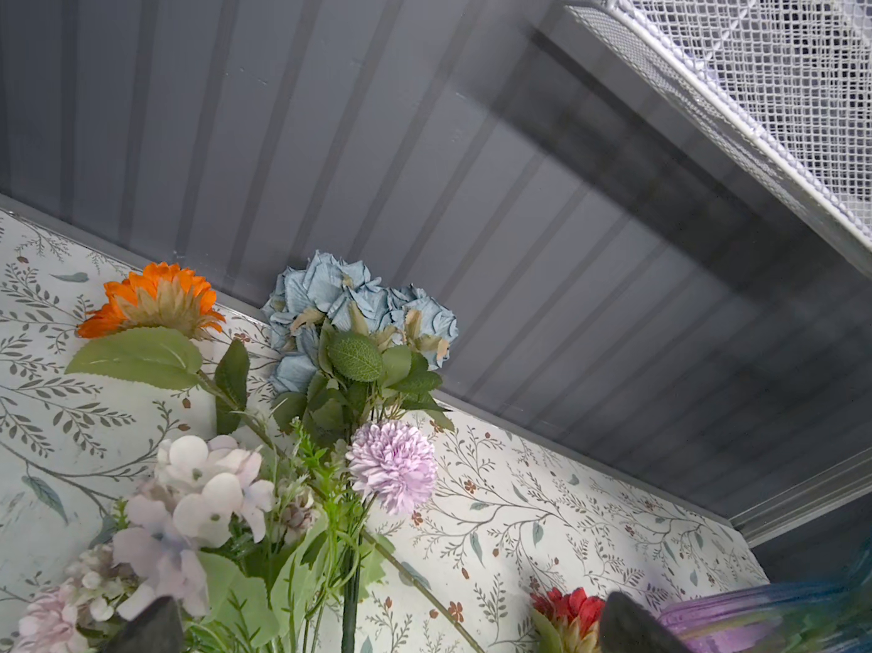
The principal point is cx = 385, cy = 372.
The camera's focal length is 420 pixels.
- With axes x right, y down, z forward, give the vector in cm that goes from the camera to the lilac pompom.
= (0.2, 5.2, 26.4)
